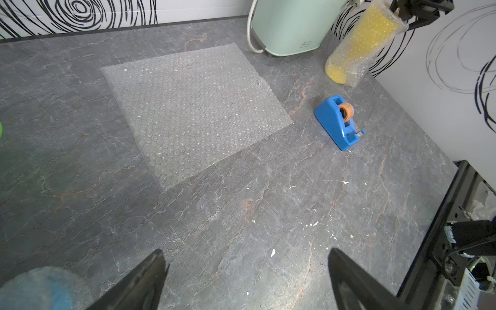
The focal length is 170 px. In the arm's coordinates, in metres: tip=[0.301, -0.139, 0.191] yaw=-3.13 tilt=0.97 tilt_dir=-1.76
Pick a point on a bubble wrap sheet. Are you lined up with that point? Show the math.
Bubble wrap sheet: pixel (200, 107)
Going straight down, the gripper lands at: (210, 252)
Error right in the image ~ -0.042 m
Error up in the image ~ 0.242 m
Image right, in the arm's axes = (cos(yaw), sin(yaw)) = (cos(-3.13), sin(-3.13)) = (-1.000, -0.012)
Image up, in the arm's axes = (-sin(yaw), cos(yaw)) = (0.012, -1.000)
Move = error right * image right + error up * image up = -0.042 * (-1.000, -0.012) + 0.242 * (0.012, -1.000) = (0.045, -0.241) m
New position = tip + move = (0.301, -0.139) + (0.045, -0.241) = (0.346, -0.380) m
Distance to move = sqrt(0.045**2 + (-0.241)**2) = 0.245 m
Lined up (within 0.02 m)? 0.245 >= 0.02, so no
